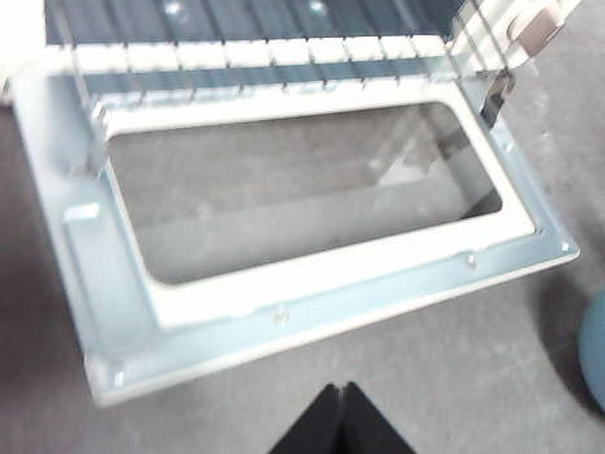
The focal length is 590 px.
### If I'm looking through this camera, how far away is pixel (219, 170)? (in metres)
0.366 metres.

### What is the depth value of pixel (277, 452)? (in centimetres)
9.1 centimetres.

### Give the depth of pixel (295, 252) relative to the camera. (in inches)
14.0 inches.

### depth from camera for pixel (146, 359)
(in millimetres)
254 millimetres.

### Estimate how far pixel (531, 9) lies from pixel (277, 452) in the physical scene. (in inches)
15.4 inches.

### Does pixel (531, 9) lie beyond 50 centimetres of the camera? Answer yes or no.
No.

